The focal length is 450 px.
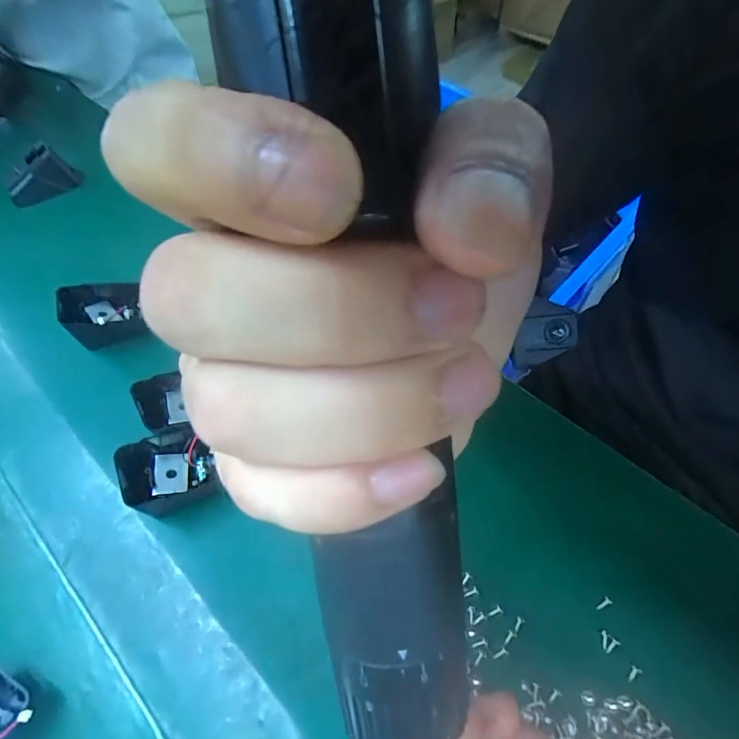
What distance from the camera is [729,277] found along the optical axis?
0.254 m

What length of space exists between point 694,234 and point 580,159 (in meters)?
0.077

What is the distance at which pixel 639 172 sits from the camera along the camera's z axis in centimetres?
25.1

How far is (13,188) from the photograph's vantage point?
455mm

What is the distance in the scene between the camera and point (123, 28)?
2.102 ft

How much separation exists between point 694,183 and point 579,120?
0.232ft

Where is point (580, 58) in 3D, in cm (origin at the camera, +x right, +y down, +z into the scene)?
(10.4, -15.3, 22.3)

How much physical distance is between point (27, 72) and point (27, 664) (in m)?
0.685

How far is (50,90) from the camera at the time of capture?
0.589 m

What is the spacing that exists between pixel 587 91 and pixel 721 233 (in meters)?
0.107

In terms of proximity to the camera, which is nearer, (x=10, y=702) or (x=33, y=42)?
(x=10, y=702)

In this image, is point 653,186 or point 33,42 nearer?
point 653,186

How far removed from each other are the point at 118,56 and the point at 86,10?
0.065 metres

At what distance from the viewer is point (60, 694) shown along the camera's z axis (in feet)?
0.827

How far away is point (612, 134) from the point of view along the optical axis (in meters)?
0.245

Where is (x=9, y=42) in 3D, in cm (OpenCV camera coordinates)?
(-47.6, -43.2, 58.6)

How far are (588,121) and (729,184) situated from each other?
0.080m

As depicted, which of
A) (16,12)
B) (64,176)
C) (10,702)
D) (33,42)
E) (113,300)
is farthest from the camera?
(33,42)

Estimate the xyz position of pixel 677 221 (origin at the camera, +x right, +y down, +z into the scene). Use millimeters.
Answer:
(175, -84, 258)

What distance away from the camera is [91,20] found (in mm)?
615

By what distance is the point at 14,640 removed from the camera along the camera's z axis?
260 millimetres

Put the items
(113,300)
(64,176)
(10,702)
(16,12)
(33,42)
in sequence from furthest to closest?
(33,42) > (16,12) > (64,176) > (113,300) > (10,702)
